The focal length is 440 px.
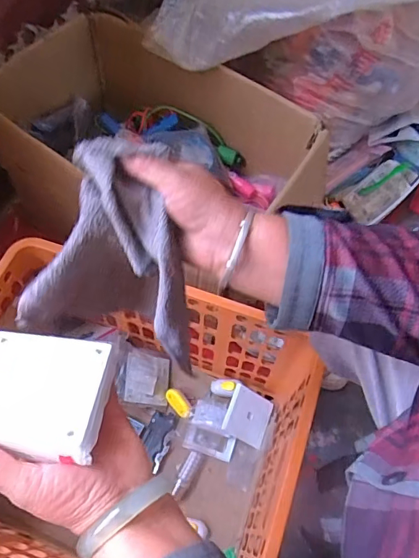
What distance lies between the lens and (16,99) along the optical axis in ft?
3.112

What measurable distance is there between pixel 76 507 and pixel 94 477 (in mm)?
20

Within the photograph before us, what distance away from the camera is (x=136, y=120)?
0.962m

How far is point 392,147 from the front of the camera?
1034 millimetres

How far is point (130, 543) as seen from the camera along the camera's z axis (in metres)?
0.264

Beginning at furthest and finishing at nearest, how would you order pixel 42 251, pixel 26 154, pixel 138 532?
pixel 26 154 > pixel 42 251 > pixel 138 532

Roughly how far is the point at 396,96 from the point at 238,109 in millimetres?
302

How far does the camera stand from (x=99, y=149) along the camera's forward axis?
347 mm

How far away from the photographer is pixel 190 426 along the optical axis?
0.757m

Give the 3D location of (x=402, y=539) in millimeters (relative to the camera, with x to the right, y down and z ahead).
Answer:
(116, 157, 254)

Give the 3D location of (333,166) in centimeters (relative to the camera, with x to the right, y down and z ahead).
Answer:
(28.2, -24.6, 103.6)

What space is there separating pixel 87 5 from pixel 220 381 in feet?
3.026

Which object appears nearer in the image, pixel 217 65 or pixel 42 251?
pixel 42 251

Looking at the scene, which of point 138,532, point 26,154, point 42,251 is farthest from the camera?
point 26,154

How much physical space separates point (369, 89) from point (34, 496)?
2.841ft

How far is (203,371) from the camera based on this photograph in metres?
0.831

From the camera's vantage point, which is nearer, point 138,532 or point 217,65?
point 138,532

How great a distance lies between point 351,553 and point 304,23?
0.728 meters

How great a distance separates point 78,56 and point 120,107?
0.135 metres

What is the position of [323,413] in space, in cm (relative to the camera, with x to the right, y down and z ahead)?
(21.4, 25.8, 81.3)

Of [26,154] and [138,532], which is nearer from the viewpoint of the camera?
[138,532]

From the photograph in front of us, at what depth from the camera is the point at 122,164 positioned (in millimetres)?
351

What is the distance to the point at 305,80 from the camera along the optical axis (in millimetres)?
885
